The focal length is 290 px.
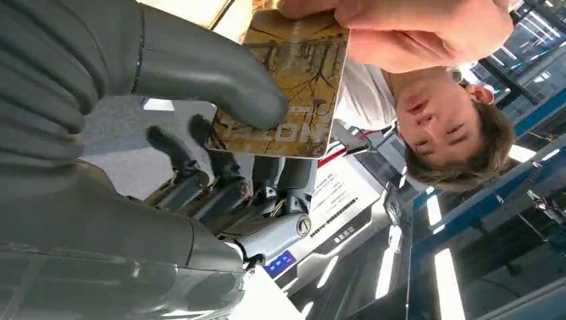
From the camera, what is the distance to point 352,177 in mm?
6739

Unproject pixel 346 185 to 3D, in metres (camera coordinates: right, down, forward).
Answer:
(1.469, 0.551, 6.777)

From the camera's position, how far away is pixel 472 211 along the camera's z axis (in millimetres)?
3567

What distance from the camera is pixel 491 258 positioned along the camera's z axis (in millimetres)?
3190

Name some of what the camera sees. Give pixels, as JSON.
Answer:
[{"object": "card", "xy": [294, 87]}]

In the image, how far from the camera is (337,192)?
6.808 meters

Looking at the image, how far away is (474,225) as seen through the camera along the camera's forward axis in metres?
3.645

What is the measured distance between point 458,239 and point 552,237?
1963 mm

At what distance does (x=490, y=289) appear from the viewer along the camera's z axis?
2.906 metres

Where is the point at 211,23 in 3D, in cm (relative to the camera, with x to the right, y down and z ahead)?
(-12.2, -23.7, 49.0)

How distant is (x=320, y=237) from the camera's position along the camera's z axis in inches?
275.03

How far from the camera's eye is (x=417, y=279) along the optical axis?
343.3 centimetres
